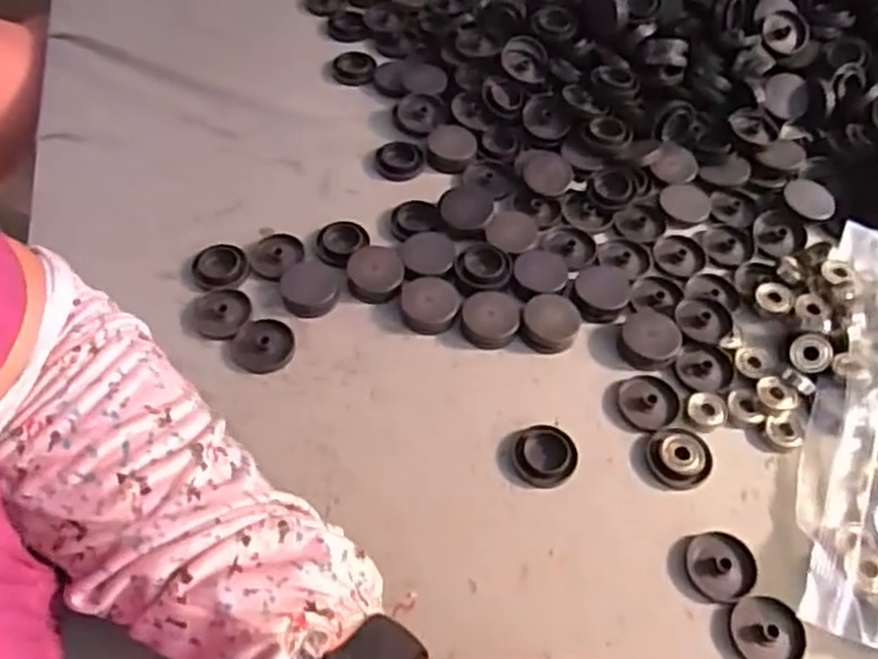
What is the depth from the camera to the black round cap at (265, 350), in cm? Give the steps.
Edge pixels: (228, 346), (295, 346)
Actual size across the line of sight ~ 3.7 cm
Size in pixels = 295 - 228 = 67 px
Focal length ~ 760 px
Distance from the camera = focal length * actual size / size in pixels = 760 * 3.7 / 67 = 42.0 cm
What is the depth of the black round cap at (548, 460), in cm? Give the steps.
Edge pixels: (512, 456), (578, 456)
Actual size across the line of sight ~ 3.5 cm
Size in pixels = 578 - 512 = 66 px
Distance from the camera = focal length * actual size / size in pixels = 760 * 3.5 / 66 = 40.3 cm
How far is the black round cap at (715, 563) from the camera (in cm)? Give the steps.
Edge pixels: (684, 567), (756, 567)
Actual size across the line of sight ~ 3.5 cm
Size in pixels = 756 - 684 = 72 px
Distance from the camera = focal length * actual size / size in pixels = 760 * 3.5 / 72 = 36.9 cm
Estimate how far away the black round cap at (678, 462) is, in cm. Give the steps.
Edge pixels: (645, 459), (713, 459)
Actual size across the line of sight ~ 3.6 cm
Size in pixels = 713 - 645 = 68 px
Distance from the camera = focal length * actual size / size in pixels = 760 * 3.6 / 68 = 40.2 cm
